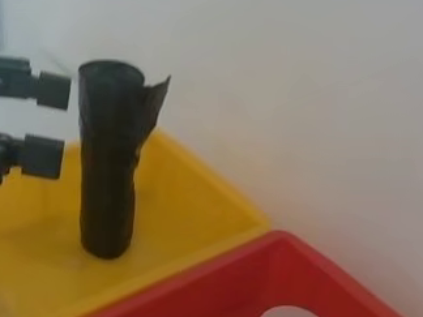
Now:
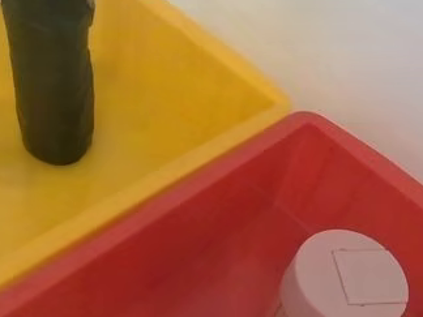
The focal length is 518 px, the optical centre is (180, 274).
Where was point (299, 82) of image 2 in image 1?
[285, 211]
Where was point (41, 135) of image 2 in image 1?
[95, 236]
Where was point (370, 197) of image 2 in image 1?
[324, 291]
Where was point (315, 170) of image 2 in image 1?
[287, 271]
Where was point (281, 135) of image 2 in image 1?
[261, 244]
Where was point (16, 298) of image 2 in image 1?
out of view
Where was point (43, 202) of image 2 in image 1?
[91, 284]
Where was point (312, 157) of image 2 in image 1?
[285, 262]
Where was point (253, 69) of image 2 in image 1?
[247, 201]
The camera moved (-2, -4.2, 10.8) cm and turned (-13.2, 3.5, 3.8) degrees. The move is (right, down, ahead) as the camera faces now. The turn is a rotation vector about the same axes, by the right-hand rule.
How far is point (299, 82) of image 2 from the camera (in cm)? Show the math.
Match in image 1: (285, 211)
Lens distortion: small
With the camera's turn undone = (285, 211) rotated by (13.2, -3.5, -3.8) degrees = (249, 79)
Parallax in x = 249 - 299 = -50 px
Pixels from centre = 249 - 180 = 69 px
Depth = (focal length · move right - pixels from centre · move ahead) / parallax = (518 · (-2) - 69 · 10.8) / (-50) = (-1036 - 745.2) / (-50) = -1781.2 / (-50) = 35.6 cm
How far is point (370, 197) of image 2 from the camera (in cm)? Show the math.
Match in image 1: (324, 291)
Lens distortion: small
With the camera's turn undone = (324, 291) rotated by (13.2, -3.5, -3.8) degrees = (290, 162)
Parallax in x = 290 - 370 = -80 px
Pixels from centre = 290 - 180 = 110 px
Depth = (focal length · move right - pixels from centre · move ahead) / parallax = (518 · (-2) - 110 · 10.8) / (-80) = (-1036 - 1188) / (-80) = -2224 / (-80) = 27.8 cm
